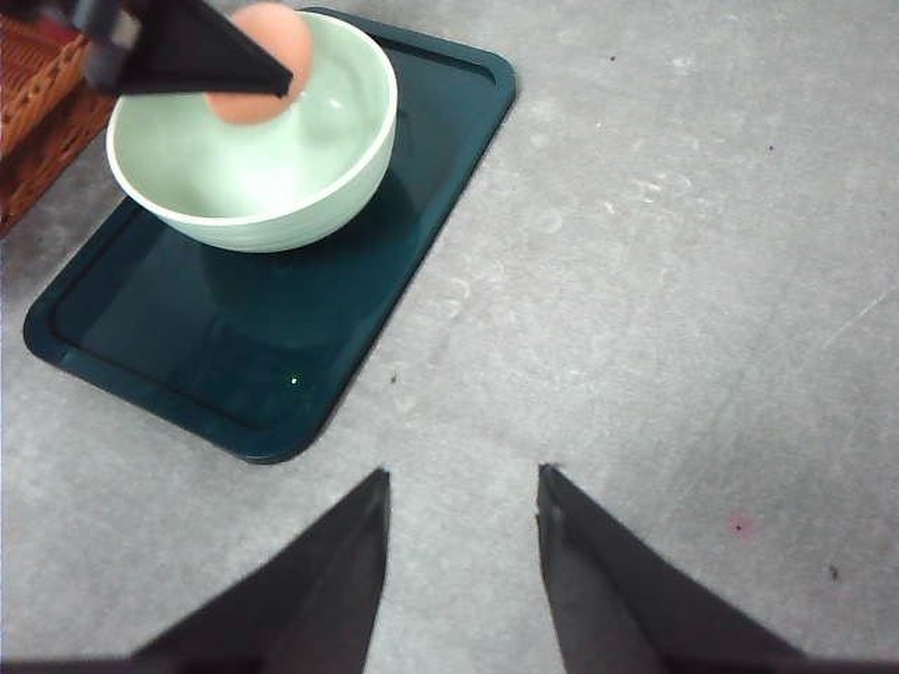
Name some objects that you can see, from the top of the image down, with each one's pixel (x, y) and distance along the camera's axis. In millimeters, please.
1. brown wicker basket: [48, 114]; 330 mm
2. light green bowl: [292, 179]; 343 mm
3. dark green tray: [252, 355]; 299 mm

